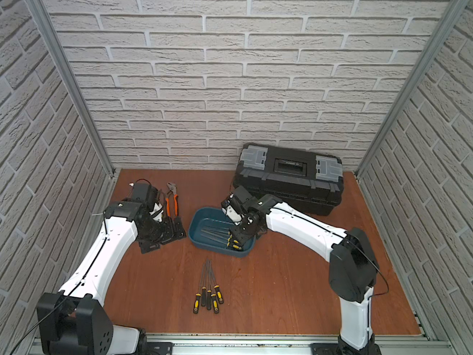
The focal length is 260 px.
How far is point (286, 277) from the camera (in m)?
0.91
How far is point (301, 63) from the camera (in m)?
0.89
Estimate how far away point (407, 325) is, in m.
0.82
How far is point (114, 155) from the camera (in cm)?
120.3
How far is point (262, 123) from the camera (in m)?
1.08
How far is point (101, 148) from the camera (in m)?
1.15
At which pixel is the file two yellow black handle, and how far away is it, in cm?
(203, 290), 87.2 cm
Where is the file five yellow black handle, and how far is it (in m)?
(219, 297), 0.856 m
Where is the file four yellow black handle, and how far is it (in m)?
(216, 306), 0.837 m
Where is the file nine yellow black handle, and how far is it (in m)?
(227, 237), 0.997 m
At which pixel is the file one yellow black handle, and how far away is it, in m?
(196, 309), 0.831 m
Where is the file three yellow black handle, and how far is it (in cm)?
(208, 294), 86.7 cm
